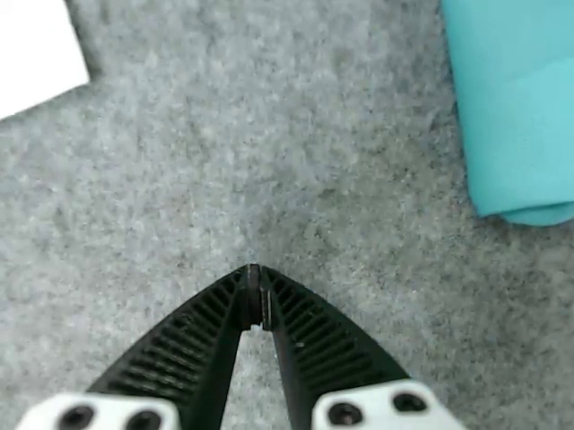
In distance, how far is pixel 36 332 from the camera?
0.14 m

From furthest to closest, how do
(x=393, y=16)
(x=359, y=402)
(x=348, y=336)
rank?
(x=393, y=16) → (x=348, y=336) → (x=359, y=402)

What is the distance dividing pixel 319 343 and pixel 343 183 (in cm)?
5.4

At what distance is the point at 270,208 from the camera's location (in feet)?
0.43

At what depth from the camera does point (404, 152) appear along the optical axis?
128mm

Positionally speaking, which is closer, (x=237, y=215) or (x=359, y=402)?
(x=359, y=402)

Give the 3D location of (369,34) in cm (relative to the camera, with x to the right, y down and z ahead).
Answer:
(2.8, -5.3, 12.2)

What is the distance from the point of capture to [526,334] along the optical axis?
0.14 m

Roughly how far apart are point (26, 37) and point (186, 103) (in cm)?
5.1

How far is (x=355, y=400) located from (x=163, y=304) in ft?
0.26

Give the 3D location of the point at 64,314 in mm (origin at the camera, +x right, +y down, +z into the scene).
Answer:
(-70, 35, 135)

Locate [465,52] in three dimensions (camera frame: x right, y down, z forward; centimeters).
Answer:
(5.3, -4.4, 11.5)

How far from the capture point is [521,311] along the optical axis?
136 mm

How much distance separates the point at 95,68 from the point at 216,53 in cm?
3.7

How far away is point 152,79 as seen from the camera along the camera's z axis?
0.12 m

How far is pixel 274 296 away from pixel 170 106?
0.07 m

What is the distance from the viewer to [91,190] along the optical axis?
129mm

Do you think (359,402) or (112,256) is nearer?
(359,402)

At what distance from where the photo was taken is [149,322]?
136 millimetres

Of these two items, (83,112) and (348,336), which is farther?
(83,112)

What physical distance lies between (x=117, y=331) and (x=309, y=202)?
7.7cm

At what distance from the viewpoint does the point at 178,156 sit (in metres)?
0.13

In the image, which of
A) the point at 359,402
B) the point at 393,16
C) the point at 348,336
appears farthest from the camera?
the point at 393,16
